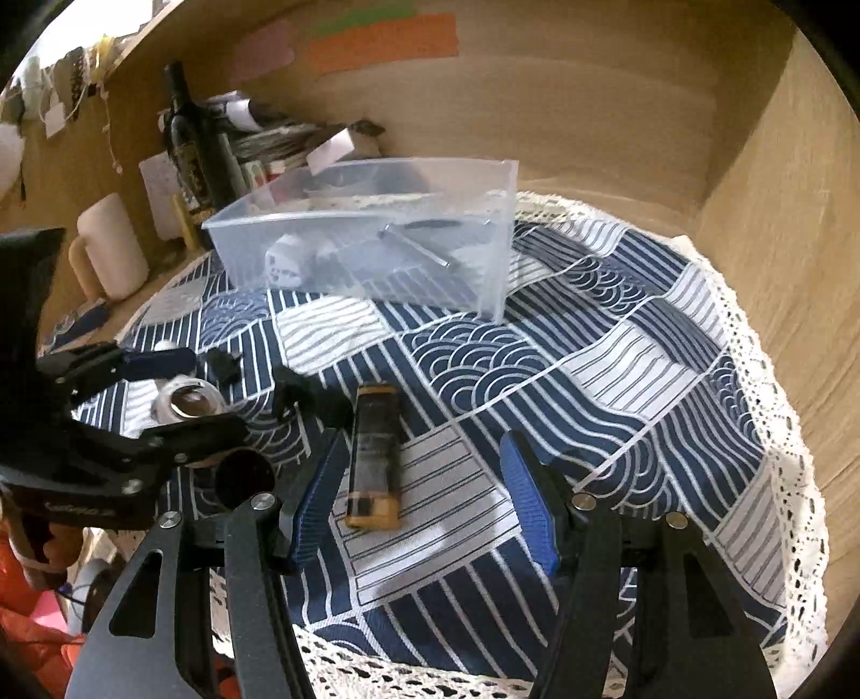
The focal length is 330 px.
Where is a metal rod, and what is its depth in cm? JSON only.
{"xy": [414, 245], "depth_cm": 19.8}
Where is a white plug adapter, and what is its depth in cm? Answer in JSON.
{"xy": [285, 264], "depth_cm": 24.1}
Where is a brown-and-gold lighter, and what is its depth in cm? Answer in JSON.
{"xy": [374, 457], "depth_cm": 14.6}
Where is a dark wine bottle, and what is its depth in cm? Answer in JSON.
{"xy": [188, 140], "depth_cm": 26.3}
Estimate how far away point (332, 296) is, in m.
0.254
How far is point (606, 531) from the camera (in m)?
0.062
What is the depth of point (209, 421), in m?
0.126
